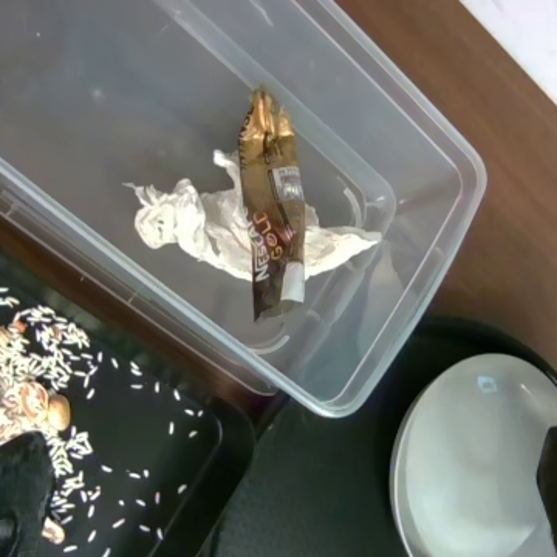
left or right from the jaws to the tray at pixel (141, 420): left
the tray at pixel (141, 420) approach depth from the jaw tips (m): 0.17
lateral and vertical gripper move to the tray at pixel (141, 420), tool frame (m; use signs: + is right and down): (-0.10, 0.14)
